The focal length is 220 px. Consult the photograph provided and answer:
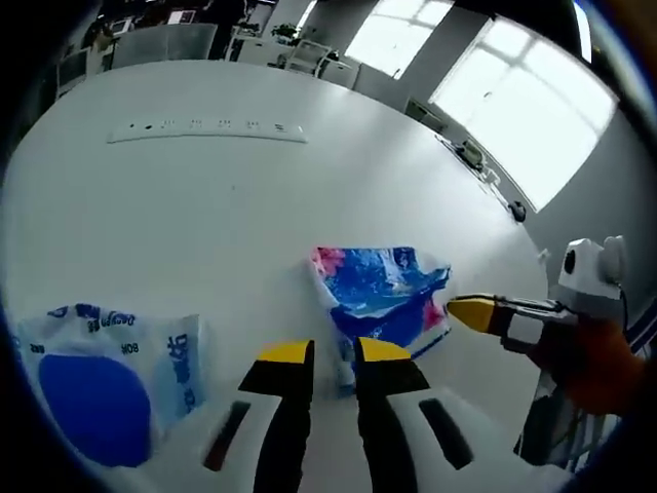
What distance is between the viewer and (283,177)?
222 millimetres

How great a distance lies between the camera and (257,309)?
13.2cm

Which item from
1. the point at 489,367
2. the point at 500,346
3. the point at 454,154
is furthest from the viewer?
the point at 454,154

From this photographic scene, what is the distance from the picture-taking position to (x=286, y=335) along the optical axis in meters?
0.13

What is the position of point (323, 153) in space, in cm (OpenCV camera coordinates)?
(-1.5, -13.0, 29.1)

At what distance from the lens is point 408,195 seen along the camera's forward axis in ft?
1.09

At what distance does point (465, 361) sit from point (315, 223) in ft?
0.72

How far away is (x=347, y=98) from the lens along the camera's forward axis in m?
0.62

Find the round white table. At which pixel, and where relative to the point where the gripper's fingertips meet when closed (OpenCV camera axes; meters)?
(205,216), offset (-0.102, -0.073, 0.029)

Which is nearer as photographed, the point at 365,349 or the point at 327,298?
the point at 365,349

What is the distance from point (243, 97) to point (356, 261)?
1.238 ft

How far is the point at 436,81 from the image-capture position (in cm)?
184.7

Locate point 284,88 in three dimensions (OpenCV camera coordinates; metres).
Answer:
(-0.125, -0.390, 0.432)

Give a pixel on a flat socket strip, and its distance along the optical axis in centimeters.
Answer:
(205,130), 21.4 centimeters

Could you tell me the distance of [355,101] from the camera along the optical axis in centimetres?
64.1

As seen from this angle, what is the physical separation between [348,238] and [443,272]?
0.10m

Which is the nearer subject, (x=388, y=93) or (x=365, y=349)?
(x=365, y=349)

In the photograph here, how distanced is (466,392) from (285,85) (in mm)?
703

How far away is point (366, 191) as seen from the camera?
27.7 cm
